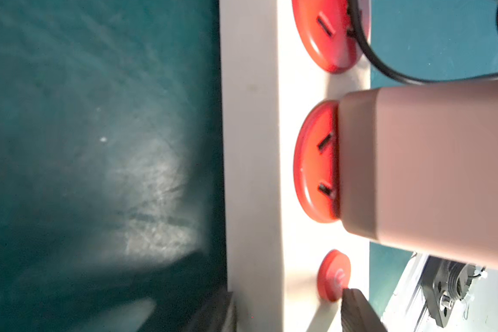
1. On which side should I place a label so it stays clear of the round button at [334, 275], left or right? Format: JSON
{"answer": "left"}
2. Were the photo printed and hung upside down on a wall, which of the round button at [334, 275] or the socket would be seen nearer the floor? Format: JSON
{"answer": "the socket"}
